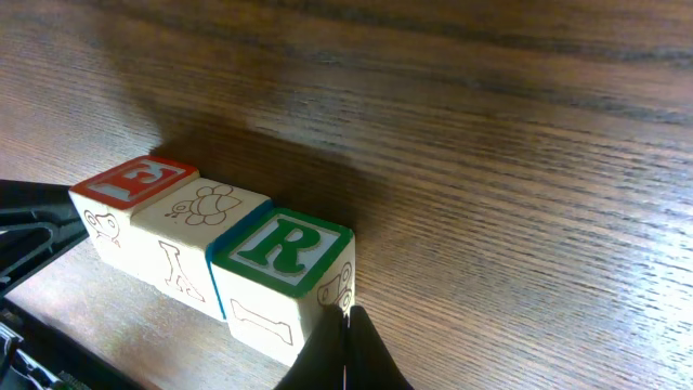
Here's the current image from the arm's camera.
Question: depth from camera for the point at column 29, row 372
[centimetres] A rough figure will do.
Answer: 36 cm.

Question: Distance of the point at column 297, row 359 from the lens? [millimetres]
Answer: 65 mm.

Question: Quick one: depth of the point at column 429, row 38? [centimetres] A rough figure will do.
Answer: 7 cm.

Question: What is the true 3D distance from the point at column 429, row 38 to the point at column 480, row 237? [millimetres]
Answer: 48 mm.

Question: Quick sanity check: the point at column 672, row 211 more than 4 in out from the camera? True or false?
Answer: False.

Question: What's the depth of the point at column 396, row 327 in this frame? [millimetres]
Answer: 117 mm.

